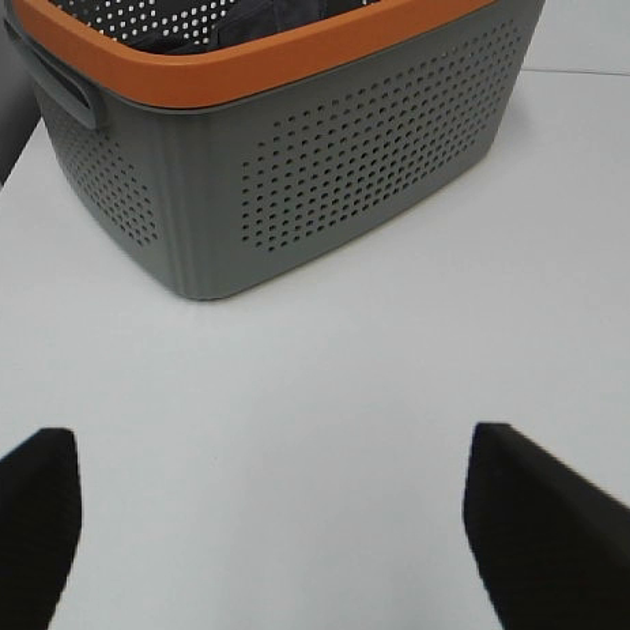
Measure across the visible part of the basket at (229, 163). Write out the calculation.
True size ≈ 34.8 cm
Edges: (55, 149), (486, 149)
Size in pixels = 486 − 55 = 431 px
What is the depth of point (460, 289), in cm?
48.8
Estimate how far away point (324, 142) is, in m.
0.412
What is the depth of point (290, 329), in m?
0.461
